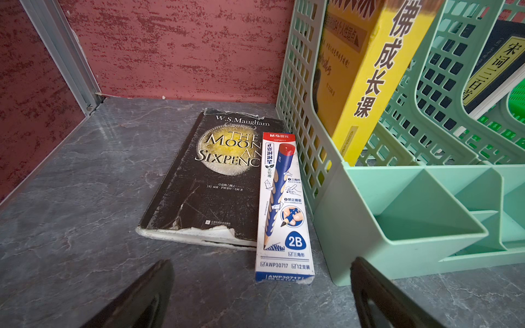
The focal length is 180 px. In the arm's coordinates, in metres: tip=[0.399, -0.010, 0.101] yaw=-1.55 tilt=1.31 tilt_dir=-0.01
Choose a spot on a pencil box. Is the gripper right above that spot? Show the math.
Pencil box: at (283, 210)
Spot straight below the gripper: (249, 311)
Offset right in the image ≈ 0.029 m
Offset up in the image ≈ 0.070 m
Image right, in the arm's axes = (cos(yaw), sin(yaw)) = (cos(-1.55), sin(-1.55)) = (0.021, -1.000)
Image up, in the arm's axes = (-sin(yaw), cos(yaw)) = (1.000, 0.021)
Move = offset right × image right + offset up × image up = 0.029 × (0.021, -1.000) + 0.070 × (1.000, 0.021) = (0.071, -0.028) m
New position = tip + move = (0.399, -0.010) + (0.071, -0.028) = (0.470, -0.038) m
Distance to move = √(0.071² + (-0.028)²) = 0.076 m
Lined up (within 0.02 m)? 0.076 ≥ 0.02, so no
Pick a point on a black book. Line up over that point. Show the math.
Black book: at (198, 182)
Spot straight below the gripper: (249, 311)
Offset right in the image ≈ -0.067 m
Offset up in the image ≈ 0.114 m
Image right, in the arm's axes = (cos(yaw), sin(yaw)) = (cos(-1.55), sin(-1.55)) = (0.021, -1.000)
Image up, in the arm's axes = (-sin(yaw), cos(yaw)) = (1.000, 0.021)
Move = offset right × image right + offset up × image up = -0.067 × (0.021, -1.000) + 0.114 × (1.000, 0.021) = (0.113, 0.069) m
New position = tip + move = (0.399, -0.010) + (0.113, 0.069) = (0.512, 0.059) m
Distance to move = √(0.113² + 0.069²) = 0.132 m
Lined up before moving (within 0.02 m)? 0.132 ≥ 0.02, so no
